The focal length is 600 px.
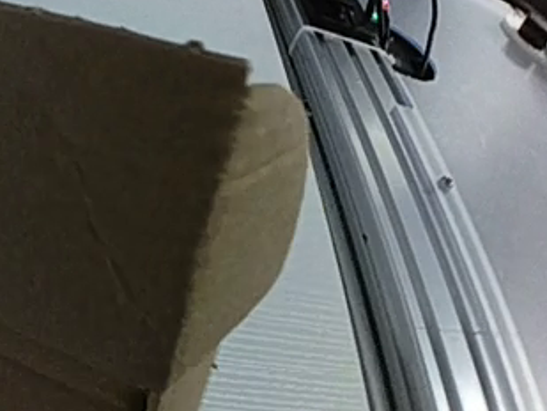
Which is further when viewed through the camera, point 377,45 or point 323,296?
point 377,45

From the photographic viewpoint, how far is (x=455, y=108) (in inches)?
21.60

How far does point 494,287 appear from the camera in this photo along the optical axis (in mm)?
381

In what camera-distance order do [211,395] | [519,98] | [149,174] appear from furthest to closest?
[519,98], [211,395], [149,174]

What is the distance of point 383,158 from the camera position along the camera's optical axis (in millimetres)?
426

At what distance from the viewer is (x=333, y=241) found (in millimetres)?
360

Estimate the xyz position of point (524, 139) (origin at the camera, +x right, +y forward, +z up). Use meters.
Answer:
(0.261, 0.586, 0.064)

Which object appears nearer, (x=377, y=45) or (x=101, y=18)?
(x=101, y=18)

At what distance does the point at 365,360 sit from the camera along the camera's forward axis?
0.311 meters

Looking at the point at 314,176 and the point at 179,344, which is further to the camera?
the point at 314,176

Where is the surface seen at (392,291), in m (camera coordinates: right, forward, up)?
(0.069, 0.345, -0.049)

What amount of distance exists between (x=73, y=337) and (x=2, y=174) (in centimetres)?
2.6

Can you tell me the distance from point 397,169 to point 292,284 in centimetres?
14.6

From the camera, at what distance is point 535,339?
37.2cm

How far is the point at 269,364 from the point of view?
28.1cm

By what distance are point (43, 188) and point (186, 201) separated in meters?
0.020

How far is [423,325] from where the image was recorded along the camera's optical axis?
33.1cm

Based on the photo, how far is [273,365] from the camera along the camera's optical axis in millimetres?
281

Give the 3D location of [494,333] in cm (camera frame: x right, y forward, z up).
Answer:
(13.8, 35.2, -7.8)

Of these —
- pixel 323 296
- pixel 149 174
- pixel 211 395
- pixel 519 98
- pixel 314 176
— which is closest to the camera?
pixel 149 174

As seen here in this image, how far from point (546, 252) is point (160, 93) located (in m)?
0.454

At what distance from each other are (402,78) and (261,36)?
13.5 cm

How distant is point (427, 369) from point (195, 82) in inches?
10.99
